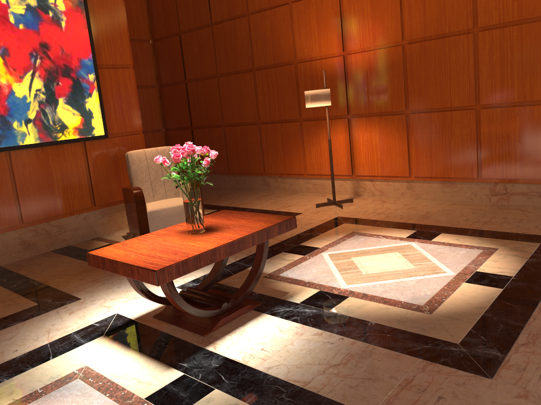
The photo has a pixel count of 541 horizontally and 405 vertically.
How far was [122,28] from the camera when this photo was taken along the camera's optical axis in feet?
18.3

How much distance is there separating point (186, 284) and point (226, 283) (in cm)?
32

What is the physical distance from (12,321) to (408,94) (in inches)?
180

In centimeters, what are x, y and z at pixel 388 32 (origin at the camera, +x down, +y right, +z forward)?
(-179, 139, 553)

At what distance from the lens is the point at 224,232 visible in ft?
9.81

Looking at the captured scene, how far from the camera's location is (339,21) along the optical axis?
5.92 metres

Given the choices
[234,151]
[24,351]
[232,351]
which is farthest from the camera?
[234,151]

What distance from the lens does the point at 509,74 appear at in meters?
4.77

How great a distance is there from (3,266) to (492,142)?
17.1 feet

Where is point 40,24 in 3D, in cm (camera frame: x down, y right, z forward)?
(-164, -237, 481)

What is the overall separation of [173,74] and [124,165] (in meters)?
3.11

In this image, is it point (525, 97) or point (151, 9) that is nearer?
point (525, 97)

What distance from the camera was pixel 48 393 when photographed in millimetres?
2338

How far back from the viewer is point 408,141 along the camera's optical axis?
5.64m

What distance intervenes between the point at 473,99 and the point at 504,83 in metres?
0.34

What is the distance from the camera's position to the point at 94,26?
5.32 m

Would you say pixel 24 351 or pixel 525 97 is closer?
pixel 24 351

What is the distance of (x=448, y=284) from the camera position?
3.15m

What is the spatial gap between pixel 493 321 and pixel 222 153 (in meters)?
5.75

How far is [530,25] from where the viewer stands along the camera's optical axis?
4.57 meters

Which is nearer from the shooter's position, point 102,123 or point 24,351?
point 24,351

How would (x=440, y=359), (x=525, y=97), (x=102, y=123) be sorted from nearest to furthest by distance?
1. (x=440, y=359)
2. (x=525, y=97)
3. (x=102, y=123)

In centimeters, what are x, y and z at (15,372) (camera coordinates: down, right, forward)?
(104, -141, 258)
